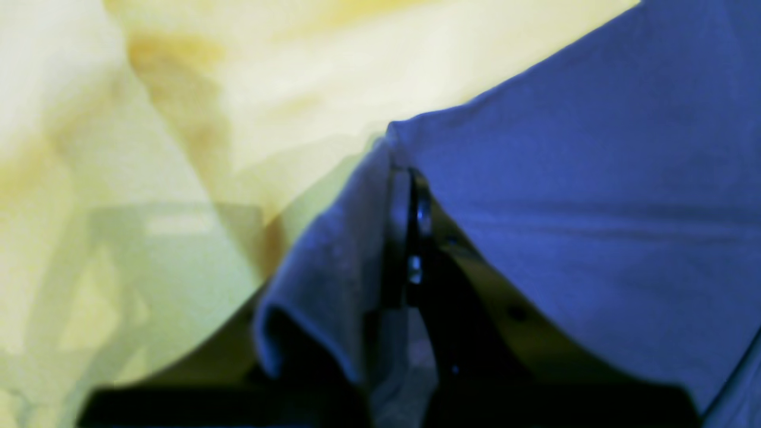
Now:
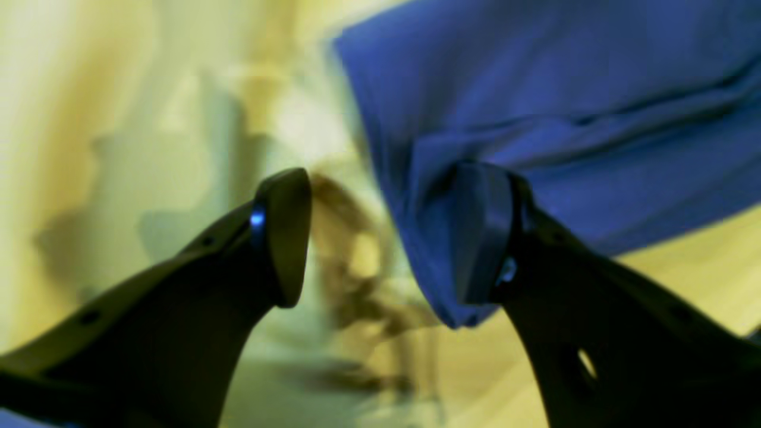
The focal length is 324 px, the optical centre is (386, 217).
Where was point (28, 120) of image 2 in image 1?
out of view
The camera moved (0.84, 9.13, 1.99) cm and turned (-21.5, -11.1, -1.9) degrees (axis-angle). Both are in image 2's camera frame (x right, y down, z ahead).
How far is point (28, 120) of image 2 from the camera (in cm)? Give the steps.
Same point in image 1: out of view, so can't triangulate
Estimated depth ≈ 12.6 cm
